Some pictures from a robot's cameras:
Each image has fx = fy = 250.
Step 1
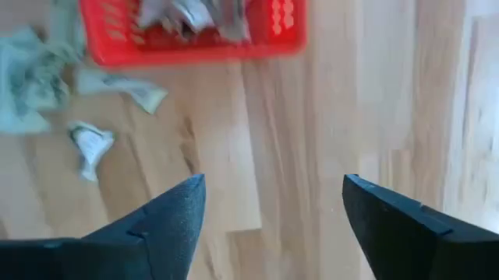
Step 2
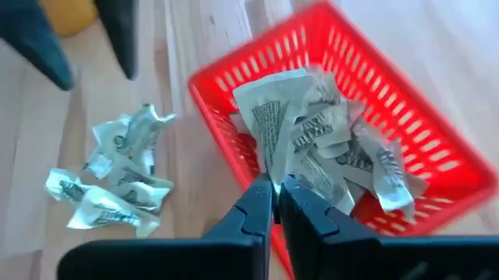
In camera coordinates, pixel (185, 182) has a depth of 0.214 m.
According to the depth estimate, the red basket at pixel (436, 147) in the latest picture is 0.145 m from the camera.
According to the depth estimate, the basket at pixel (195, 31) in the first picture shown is 0.173 m from the camera.
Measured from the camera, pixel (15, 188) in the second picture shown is 0.247 m away.
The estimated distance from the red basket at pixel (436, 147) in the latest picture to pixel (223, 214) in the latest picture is 0.150 m.
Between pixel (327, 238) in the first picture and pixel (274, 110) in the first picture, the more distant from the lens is pixel (327, 238) in the first picture.
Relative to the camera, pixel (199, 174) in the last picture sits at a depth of 0.214 m.
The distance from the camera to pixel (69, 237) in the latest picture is 0.219 m.
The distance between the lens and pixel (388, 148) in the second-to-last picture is 0.213 m.
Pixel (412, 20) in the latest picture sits 0.219 m from the camera.
